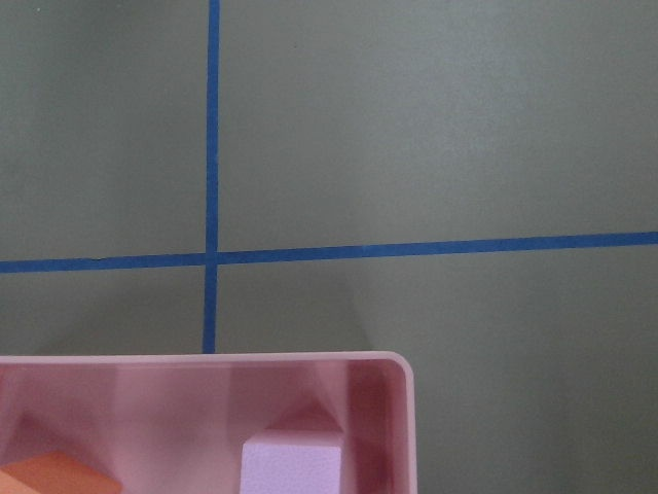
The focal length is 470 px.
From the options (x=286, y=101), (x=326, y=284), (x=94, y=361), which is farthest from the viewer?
(x=286, y=101)

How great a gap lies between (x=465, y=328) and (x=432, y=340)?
0.088 ft

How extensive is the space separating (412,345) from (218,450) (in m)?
0.166

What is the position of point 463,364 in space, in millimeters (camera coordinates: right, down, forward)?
(101, 91, 359)

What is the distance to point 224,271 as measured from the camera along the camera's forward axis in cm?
38.6

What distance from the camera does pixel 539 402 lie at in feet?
1.149

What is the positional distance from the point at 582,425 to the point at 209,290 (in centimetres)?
30.0

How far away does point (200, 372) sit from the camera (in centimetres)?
36.8

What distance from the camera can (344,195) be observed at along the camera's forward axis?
0.392m

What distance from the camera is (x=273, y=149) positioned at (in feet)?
1.328

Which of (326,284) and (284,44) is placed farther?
(284,44)

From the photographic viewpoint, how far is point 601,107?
0.390 m

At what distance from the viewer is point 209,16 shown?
435 millimetres

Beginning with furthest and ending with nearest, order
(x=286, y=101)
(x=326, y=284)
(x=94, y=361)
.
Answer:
(x=286, y=101), (x=326, y=284), (x=94, y=361)

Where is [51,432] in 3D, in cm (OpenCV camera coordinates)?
(-21.5, 14.6, 36.7)

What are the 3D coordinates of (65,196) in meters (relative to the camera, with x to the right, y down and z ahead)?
(-0.228, -0.043, 0.409)

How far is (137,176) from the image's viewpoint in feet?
1.340

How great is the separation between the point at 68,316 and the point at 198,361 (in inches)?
7.22

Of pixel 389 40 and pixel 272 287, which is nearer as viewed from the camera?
pixel 272 287

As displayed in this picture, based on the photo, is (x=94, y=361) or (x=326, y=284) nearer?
(x=94, y=361)

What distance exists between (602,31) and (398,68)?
177 mm

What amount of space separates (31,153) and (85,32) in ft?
0.410

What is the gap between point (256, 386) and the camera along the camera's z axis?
1.191 feet
